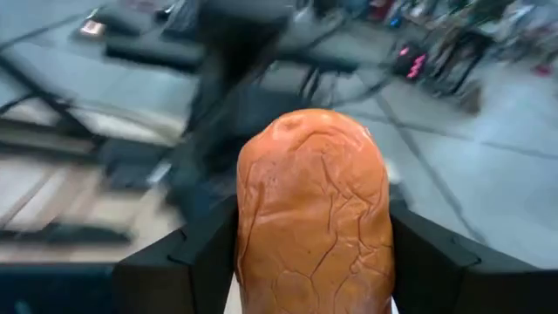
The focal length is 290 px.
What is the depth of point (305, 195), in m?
0.081
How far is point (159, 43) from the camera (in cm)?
72.5
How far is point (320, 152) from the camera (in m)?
0.083
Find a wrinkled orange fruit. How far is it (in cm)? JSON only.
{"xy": [315, 209], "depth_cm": 8.0}
